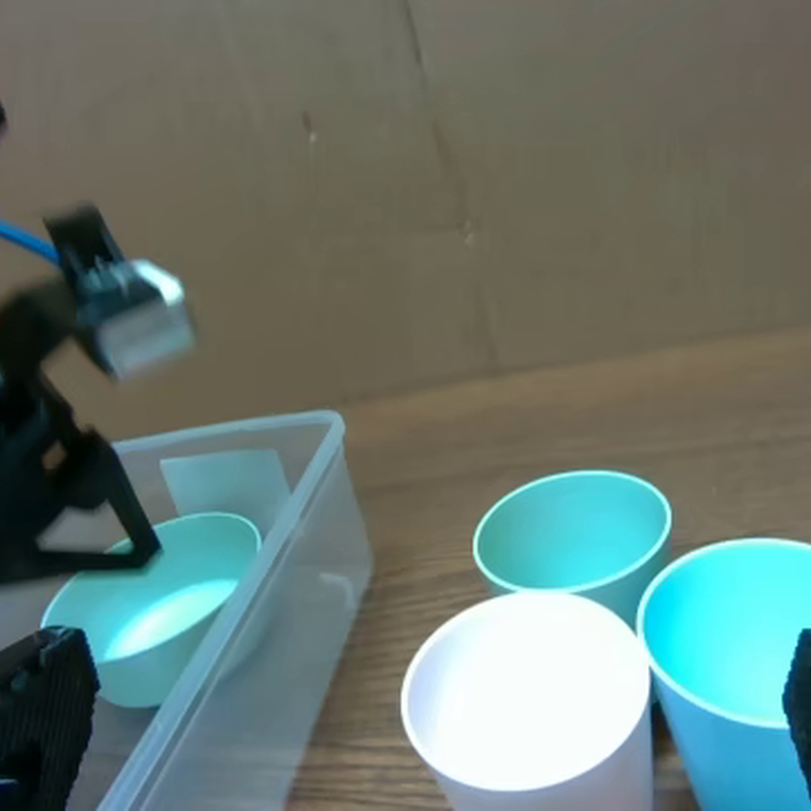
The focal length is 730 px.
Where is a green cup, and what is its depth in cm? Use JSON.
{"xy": [575, 530], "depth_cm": 32.6}
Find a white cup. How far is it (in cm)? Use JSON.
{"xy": [530, 679], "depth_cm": 23.6}
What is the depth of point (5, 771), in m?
0.079
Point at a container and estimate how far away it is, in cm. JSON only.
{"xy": [203, 753], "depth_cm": 24.9}
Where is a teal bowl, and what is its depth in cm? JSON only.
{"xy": [145, 611], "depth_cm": 43.6}
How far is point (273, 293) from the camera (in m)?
0.646
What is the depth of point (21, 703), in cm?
8.0
